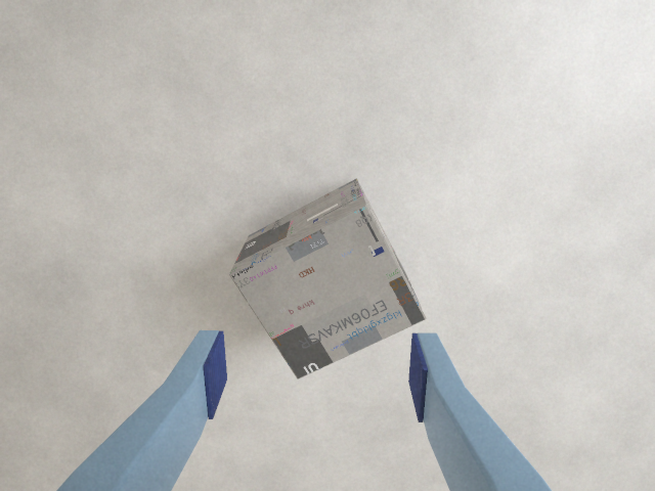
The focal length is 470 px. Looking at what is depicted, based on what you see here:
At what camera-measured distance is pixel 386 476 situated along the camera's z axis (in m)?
0.354

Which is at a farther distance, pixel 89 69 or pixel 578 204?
pixel 578 204

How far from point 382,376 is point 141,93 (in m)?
0.236

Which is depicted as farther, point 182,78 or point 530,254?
point 530,254

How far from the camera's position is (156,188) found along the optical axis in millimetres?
282

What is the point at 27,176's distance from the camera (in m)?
0.279

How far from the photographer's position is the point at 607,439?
0.344 metres

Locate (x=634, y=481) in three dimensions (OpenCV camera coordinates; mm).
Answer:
(233, 180, 357)

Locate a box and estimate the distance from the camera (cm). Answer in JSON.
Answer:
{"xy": [325, 281], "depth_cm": 23.1}

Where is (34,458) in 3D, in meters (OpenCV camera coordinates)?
(-0.216, 0.157, 0.346)

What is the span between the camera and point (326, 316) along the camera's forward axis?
237mm

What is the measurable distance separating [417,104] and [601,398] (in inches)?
9.68

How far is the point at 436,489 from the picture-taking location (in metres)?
0.358

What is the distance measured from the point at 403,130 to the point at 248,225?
4.31 inches

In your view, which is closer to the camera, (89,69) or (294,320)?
(294,320)

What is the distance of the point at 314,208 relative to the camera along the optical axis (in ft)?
0.871

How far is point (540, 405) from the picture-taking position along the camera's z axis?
1.097 ft

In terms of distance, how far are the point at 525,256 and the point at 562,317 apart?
5.3 centimetres
